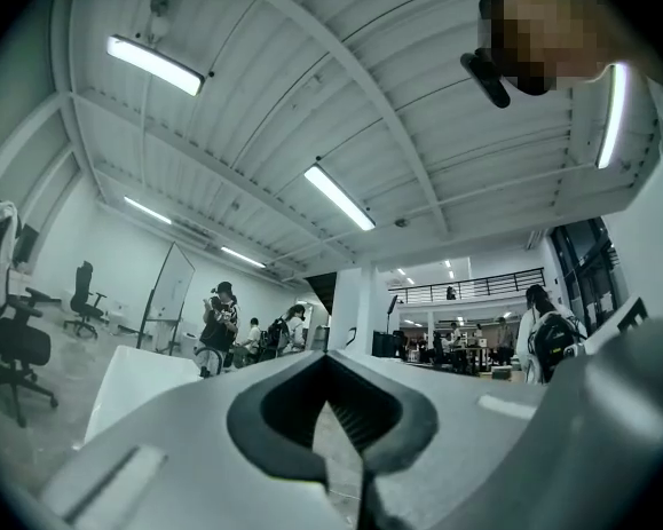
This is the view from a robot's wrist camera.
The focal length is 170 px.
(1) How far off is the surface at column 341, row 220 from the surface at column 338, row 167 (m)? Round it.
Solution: About 1.02 m
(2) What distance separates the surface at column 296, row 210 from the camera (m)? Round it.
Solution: About 2.64 m
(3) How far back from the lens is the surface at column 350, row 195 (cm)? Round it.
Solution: About 221 cm
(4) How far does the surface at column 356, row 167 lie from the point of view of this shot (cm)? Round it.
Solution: About 180 cm
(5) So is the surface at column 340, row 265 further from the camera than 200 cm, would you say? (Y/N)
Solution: Y
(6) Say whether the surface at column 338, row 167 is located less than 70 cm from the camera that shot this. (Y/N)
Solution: N
